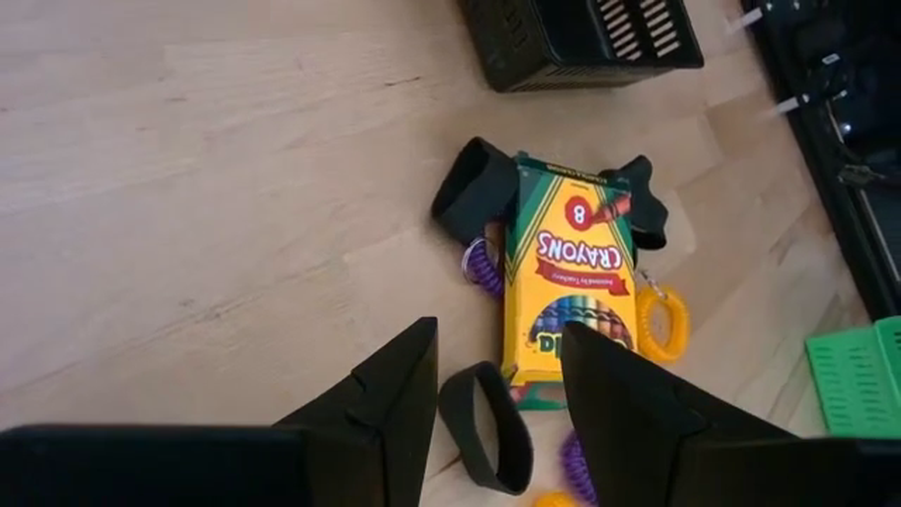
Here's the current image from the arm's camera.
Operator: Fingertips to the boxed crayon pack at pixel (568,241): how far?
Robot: 13.4 cm.
